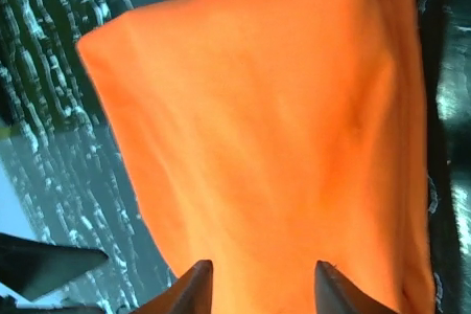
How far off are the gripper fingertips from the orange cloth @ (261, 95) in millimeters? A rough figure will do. 72 mm
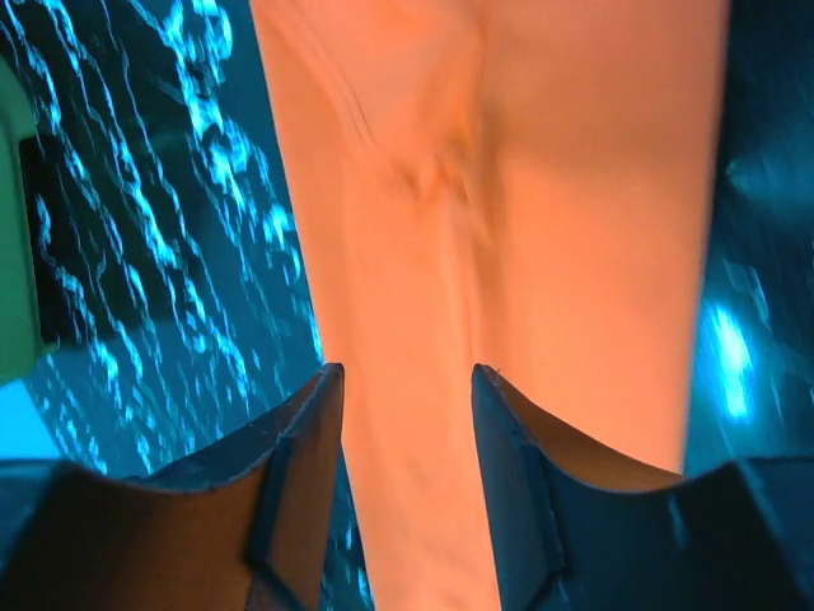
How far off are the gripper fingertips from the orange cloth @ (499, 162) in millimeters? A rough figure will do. 118 mm
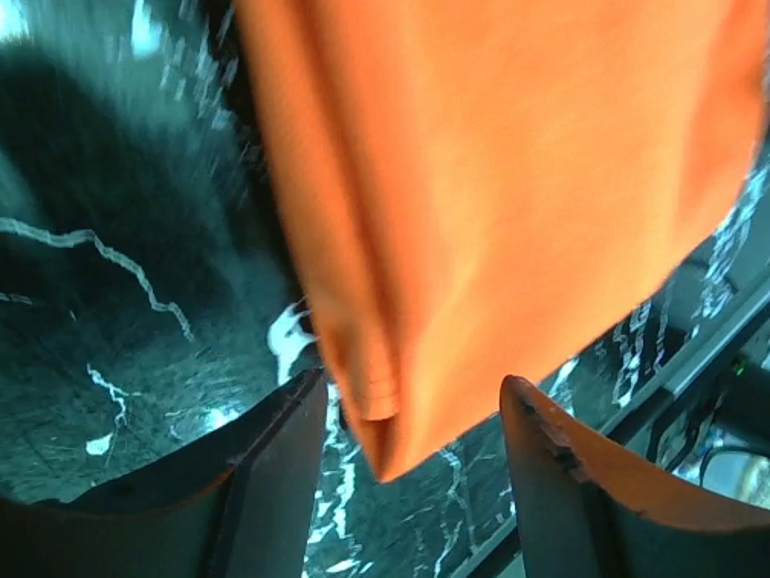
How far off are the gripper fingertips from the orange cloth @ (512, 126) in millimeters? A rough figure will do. 75 mm
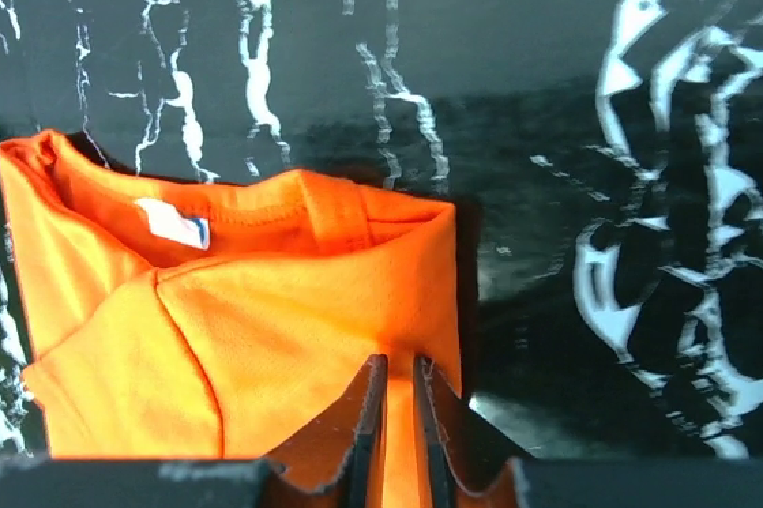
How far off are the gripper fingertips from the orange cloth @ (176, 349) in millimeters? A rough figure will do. 80 mm
